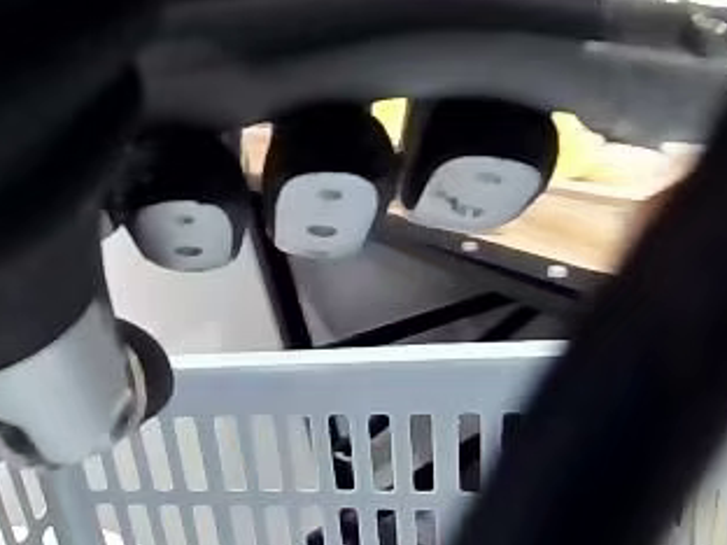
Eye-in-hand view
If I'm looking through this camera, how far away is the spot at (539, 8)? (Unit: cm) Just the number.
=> 7.5
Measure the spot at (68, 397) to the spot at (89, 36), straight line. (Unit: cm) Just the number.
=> 5.2
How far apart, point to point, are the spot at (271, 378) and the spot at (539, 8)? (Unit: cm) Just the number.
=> 21.7
